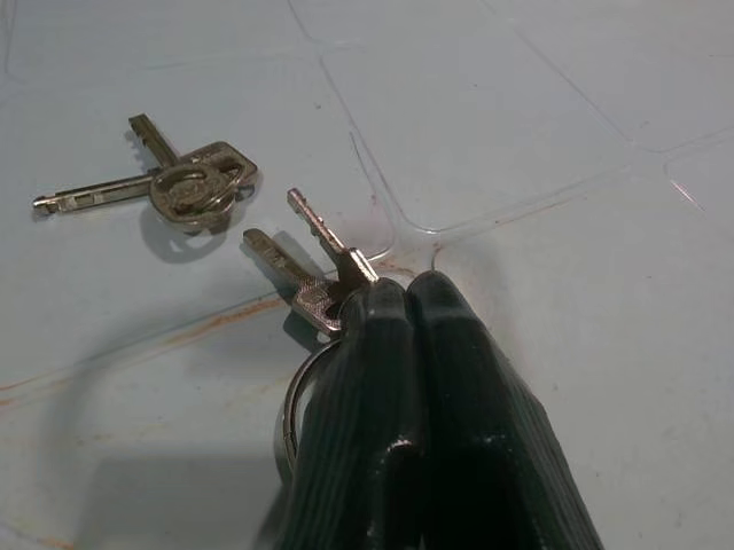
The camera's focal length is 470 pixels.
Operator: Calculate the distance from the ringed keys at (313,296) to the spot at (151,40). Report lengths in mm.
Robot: 132 millimetres
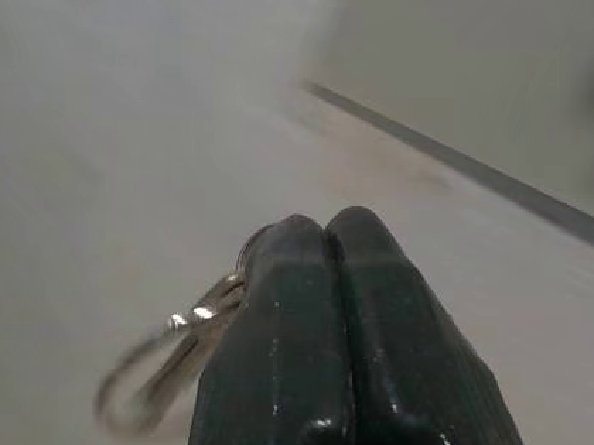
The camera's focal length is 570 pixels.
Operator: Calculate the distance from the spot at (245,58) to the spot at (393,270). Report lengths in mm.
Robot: 284 millimetres
